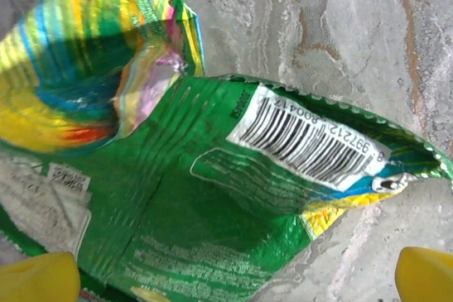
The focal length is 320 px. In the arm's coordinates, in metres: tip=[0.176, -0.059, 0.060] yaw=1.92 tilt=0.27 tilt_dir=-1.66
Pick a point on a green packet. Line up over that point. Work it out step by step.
Green packet: at (179, 217)
Going straight down, the gripper lands at: (247, 238)
Gap right in the image ≈ -0.020 m
Gap up in the image ≈ 0.010 m
Image right, in the arm's axes = (cos(yaw), sin(yaw)) = (cos(1.92), sin(1.92)) = (-0.342, 0.940)
Image up, in the arm's axes = (-sin(yaw), cos(yaw)) = (-0.940, -0.342)
Move = gap right · image right + gap up · image up = -0.020 · (-0.342, 0.940) + 0.010 · (-0.940, -0.342) = (-0.003, -0.022) m
Goal = tip + move = (0.176, -0.059) + (-0.003, -0.022) = (0.173, -0.081) m
Length of the move = √((-0.003)² + (-0.022)²) = 0.022 m
Lined up before moving (within 0.02 m)? 0.022 ≥ 0.02, so no
